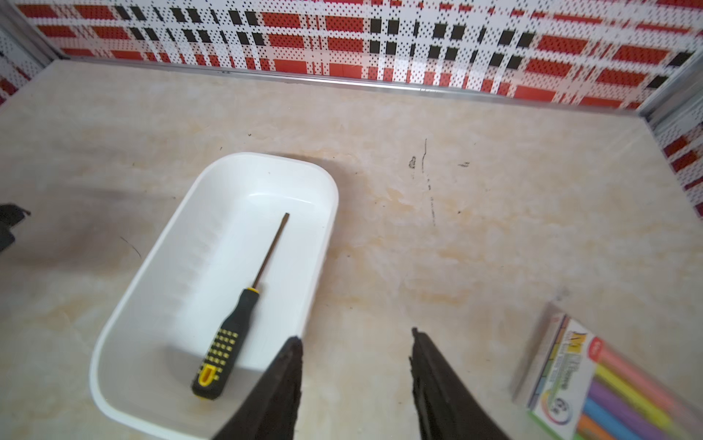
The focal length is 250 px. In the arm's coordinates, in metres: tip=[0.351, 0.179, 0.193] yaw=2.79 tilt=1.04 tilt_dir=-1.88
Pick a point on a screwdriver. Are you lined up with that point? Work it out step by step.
Screwdriver: pixel (218, 361)
Where the gripper would land if lowered straight down: (366, 374)
Offset right in the picture ≈ -0.133 m
Offset up in the picture ≈ 0.010 m
Picture right, in the arm's axes = (cos(yaw), sin(yaw)) = (cos(2.79), sin(2.79)) = (-0.939, 0.344)
Picture up, in the arm's axes = (-sin(yaw), cos(yaw)) = (-0.344, -0.939)
Move = offset right × picture right + offset up × picture up = -0.133 × (-0.939, 0.344) + 0.010 × (-0.344, -0.939) = (0.121, -0.055) m
New position = tip + move = (0.351, 0.179) + (0.121, -0.055) = (0.472, 0.124) m
Distance to move = √(0.121² + (-0.055)²) = 0.133 m
Lined up (within 0.02 m)? 0.133 ≥ 0.02, so no
